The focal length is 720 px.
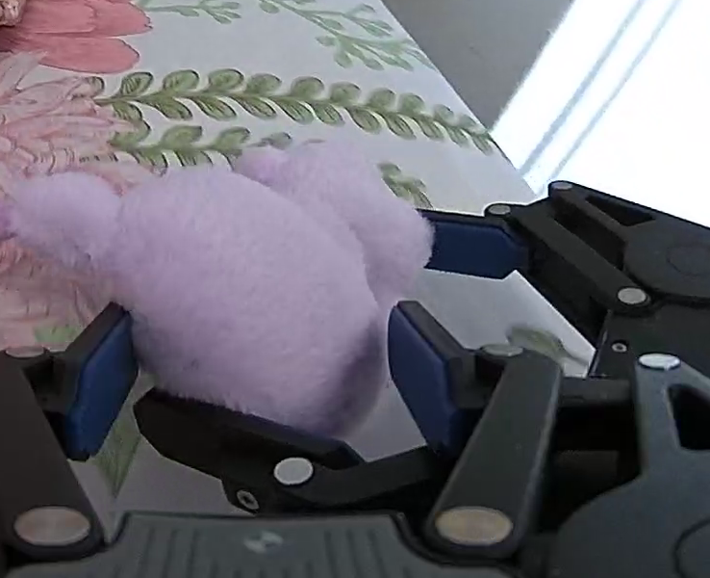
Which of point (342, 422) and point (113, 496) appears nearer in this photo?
point (342, 422)

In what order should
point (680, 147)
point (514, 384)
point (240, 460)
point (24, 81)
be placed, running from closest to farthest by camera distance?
point (514, 384), point (240, 460), point (24, 81), point (680, 147)

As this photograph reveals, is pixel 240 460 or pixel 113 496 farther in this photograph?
pixel 113 496

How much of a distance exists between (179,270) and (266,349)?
0.077ft

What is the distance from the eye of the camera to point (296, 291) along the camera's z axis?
14.9cm

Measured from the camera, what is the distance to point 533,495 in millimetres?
74

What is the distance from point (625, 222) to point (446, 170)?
5.40 inches

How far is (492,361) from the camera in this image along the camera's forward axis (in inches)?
4.40

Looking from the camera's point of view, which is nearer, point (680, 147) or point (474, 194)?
point (474, 194)

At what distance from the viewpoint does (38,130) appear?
0.244 m

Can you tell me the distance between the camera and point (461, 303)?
283mm

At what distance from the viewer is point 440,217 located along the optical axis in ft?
0.723

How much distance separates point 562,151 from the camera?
84.0cm

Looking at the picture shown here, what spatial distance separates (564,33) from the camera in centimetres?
66.8

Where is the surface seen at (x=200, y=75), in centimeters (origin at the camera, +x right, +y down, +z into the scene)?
(-6.7, -9.3, 30.0)

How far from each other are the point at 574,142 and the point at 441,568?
2.731ft

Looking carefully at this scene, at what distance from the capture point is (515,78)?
71.8 centimetres

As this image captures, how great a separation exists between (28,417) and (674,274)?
15.7 centimetres

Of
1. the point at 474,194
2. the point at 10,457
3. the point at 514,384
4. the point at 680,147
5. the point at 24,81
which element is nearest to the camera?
the point at 10,457

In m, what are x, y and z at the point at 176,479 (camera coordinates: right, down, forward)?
(-0.049, 0.055, 0.196)

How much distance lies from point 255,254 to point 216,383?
2.8 cm

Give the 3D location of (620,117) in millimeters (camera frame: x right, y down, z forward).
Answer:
(327, -195, 817)
